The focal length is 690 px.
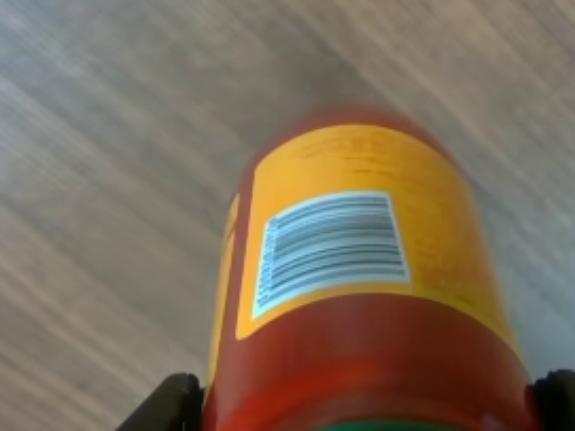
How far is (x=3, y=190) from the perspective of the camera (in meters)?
0.252

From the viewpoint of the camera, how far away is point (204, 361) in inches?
10.92

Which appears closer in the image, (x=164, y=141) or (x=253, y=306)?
(x=253, y=306)

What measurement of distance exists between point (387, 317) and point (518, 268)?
0.622 ft

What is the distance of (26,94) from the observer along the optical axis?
23.7 centimetres

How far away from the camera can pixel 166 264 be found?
26.1 centimetres

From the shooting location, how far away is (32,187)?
0.251m

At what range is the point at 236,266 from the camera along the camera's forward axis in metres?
0.105

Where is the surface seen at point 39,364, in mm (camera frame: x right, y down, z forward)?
(-94, 56, 281)

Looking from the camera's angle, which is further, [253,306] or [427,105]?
[427,105]

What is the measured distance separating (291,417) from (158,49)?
6.99 inches

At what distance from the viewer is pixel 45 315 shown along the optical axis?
27.2 cm

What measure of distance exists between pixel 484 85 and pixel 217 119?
0.301 feet

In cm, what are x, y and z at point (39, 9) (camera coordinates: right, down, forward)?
(-7.8, -6.6, 22.6)

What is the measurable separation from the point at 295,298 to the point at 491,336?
0.025 meters

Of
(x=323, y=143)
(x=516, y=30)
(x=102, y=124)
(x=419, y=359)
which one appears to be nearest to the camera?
(x=419, y=359)

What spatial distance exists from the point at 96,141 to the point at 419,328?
185 mm

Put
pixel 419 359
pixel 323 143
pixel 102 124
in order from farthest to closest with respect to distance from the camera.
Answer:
pixel 102 124 → pixel 323 143 → pixel 419 359

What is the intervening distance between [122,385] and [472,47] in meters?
0.185

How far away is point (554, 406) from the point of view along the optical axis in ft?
0.261

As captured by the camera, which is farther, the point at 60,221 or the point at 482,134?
the point at 60,221

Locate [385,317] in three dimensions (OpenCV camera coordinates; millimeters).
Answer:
(12, 12, 81)

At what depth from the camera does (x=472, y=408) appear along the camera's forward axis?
7.3 cm
